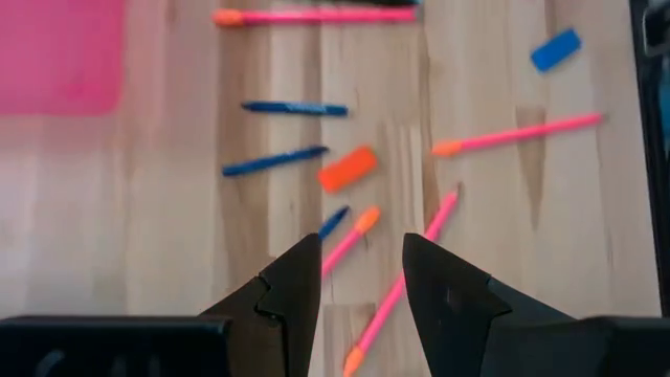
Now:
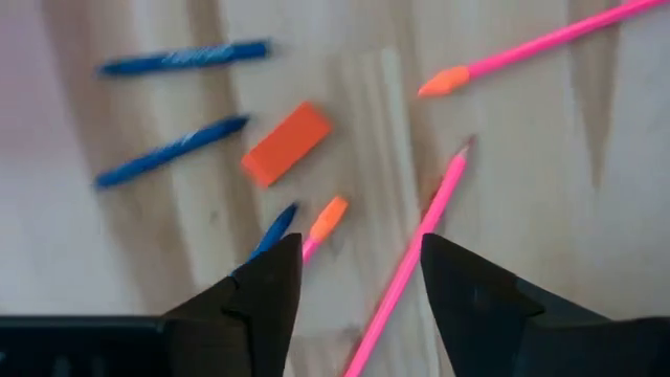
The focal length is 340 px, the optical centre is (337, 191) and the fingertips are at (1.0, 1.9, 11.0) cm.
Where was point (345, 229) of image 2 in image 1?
[375, 230]
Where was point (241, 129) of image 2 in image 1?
[319, 154]
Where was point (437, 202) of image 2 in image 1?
[435, 222]
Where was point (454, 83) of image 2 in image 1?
[452, 149]
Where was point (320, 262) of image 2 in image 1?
[356, 250]
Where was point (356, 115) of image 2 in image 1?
[392, 159]
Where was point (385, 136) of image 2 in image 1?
[408, 174]
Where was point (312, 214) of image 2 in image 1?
[356, 216]
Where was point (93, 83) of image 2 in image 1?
[237, 112]
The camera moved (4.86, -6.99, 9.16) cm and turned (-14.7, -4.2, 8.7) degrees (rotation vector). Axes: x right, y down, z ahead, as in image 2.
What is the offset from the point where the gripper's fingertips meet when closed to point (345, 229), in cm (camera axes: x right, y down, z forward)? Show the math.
In image 1: (375, 230)
Lens distortion: small
Without the rotation = (375, 230) rotated by (14.7, 4.2, -8.7) degrees = (400, 134)
Shift in y = 134 - 229 = -95 px
Pixels from centre = 134 - 191 = -57 px
Depth = (focal length · move down - pixels from centre · move ahead) / shift = (340 · (-6.99) - (-57) · 9.16) / (-95) = (-2376.6 - (-522.12)) / (-95) = -1854.48 / (-95) = 19.5 cm
Right of the camera = (x - centre x) · depth / focal length = (345 - 337) · 19.5 / 340 = 0.5 cm
Down from the camera = (y - centre y) · depth / focal length = (229 - 191) · 19.5 / 340 = 2.2 cm
From the fingertips = (right, down, depth) - fingertips = (0.5, 2.2, 19.5) - (1.0, 1.9, 11.0) = (-0.5, 0.3, 8.5) cm
Between the fingers? no
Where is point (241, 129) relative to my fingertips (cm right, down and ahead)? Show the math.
In image 1: (319, 154)
Lens distortion: small
Without the rotation = (319, 154) rotated by (14.7, 4.2, -8.7) degrees = (331, 63)
Shift in x = 331 - 241 = 90 px
Pixels from centre = 331 - 337 = -6 px
Depth = (focal length · move right - pixels from centre · move ahead) / shift = (340 · 4.86 - (-6) · 9.16) / 90 = (1652.4 - (-54.96)) / 90 = 1707.36 / 90 = 19.0 cm
Right of the camera = (x - centre x) · depth / focal length = (241 - 337) · 19.0 / 340 = -5.4 cm
Down from the camera = (y - centre y) · depth / focal length = (129 - 191) · 19.0 / 340 = -3.5 cm
From the fingertips = (right, down, depth) - fingertips = (-5.4, -3.5, 19.0) - (1.0, 1.9, 11.0) = (-6.4, -5.4, 8.0) cm
Between the fingers? no
